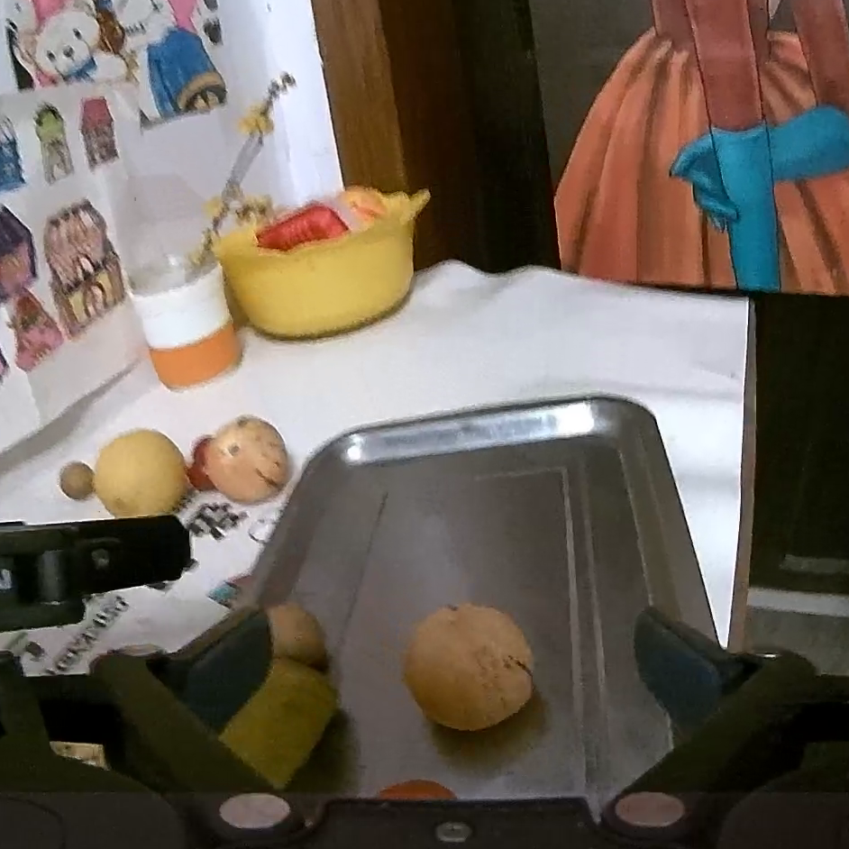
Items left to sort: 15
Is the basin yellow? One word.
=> Yes
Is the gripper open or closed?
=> The gripper is open.
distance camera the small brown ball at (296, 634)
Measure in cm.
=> 27 centimeters.
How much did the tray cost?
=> Can't tell from the photo.
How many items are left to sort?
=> There are 15 items left to sort.
